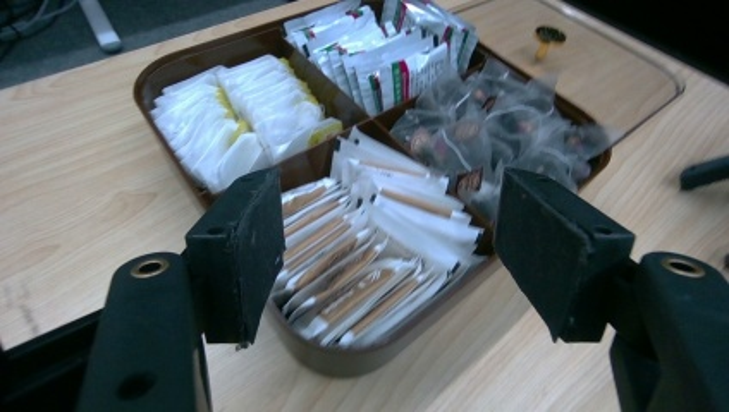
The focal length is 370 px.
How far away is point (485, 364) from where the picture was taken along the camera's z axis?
0.223 meters

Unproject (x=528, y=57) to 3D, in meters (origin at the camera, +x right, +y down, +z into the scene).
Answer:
(0.183, -0.166, 0.414)

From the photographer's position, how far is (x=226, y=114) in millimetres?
280

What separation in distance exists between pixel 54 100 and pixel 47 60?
4.945ft

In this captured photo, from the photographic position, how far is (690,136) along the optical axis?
0.359 meters

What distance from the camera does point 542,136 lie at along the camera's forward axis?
248mm

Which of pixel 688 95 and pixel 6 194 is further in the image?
pixel 688 95

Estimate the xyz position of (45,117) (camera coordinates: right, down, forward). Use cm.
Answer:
(-26.8, -7.5, 31.1)

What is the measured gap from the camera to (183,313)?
0.061 meters

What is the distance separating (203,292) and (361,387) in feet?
0.532

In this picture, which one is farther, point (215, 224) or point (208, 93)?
point (208, 93)

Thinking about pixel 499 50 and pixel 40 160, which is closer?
pixel 40 160

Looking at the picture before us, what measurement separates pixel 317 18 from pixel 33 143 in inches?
9.90

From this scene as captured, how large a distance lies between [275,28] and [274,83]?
53 mm

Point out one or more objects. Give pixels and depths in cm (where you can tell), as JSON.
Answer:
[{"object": "brown four-compartment tray", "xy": [344, 356], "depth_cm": 16.7}, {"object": "clear lid", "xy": [602, 52]}, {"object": "small dark knob", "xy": [549, 35], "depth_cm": 38.4}]

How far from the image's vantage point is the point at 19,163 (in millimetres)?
282

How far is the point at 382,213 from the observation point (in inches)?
8.54

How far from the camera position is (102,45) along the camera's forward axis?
4.670 feet
